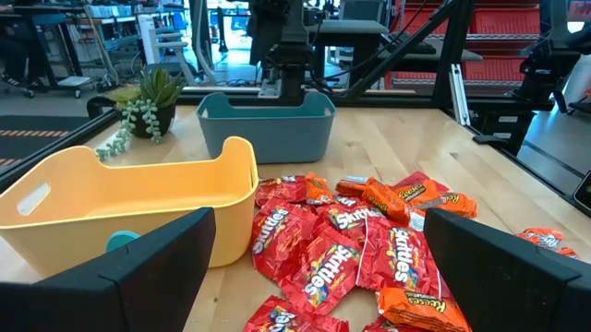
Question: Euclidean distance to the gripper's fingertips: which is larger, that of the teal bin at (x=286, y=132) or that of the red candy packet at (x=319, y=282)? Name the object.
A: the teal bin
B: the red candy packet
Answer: A

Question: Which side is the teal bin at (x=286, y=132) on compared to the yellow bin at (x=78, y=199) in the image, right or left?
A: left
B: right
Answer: B

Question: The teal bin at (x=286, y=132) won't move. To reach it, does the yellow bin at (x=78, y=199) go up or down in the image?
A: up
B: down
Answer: A

